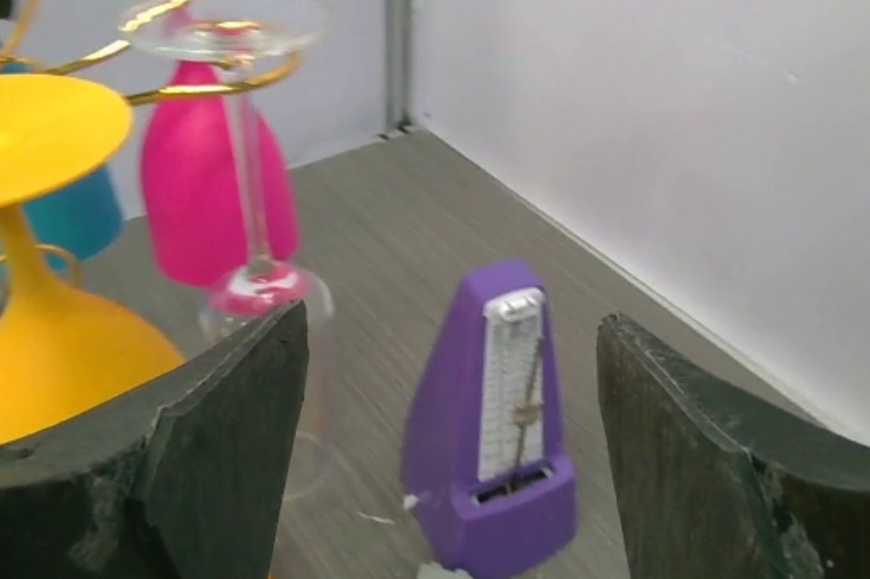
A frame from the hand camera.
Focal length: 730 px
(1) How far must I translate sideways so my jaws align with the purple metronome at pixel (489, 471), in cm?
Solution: The arm's lateral step to align the jaws with the purple metronome at pixel (489, 471) is 2.0 cm to the right.
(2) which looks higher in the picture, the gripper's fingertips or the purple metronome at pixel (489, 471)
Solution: The gripper's fingertips are higher in the picture.
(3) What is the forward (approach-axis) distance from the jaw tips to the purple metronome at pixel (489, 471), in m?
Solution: The forward distance from the fingertips along the approach axis to the purple metronome at pixel (489, 471) is 0.087 m.
